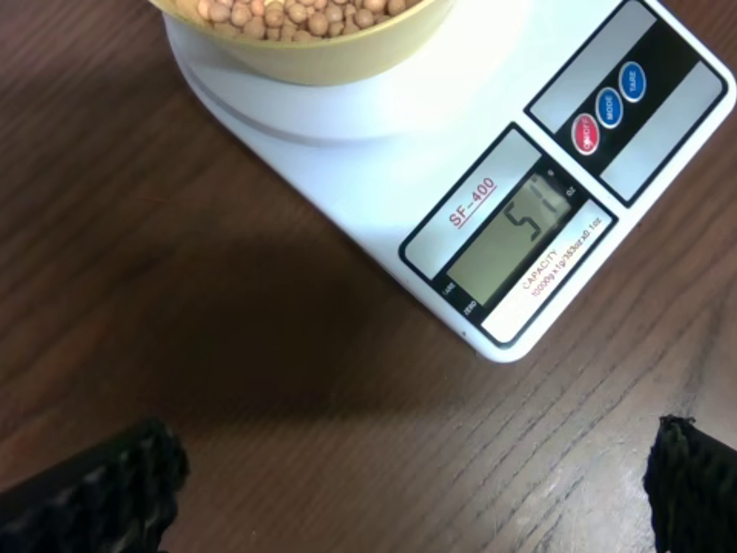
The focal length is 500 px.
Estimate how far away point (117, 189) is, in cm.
19.6
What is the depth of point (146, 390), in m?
0.184
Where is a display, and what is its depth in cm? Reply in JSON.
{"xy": [536, 208], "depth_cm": 18.3}
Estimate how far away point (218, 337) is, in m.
0.187
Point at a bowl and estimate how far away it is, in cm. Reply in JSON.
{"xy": [340, 60], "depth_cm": 14.4}
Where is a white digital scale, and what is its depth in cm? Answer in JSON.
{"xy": [489, 160], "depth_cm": 18.3}
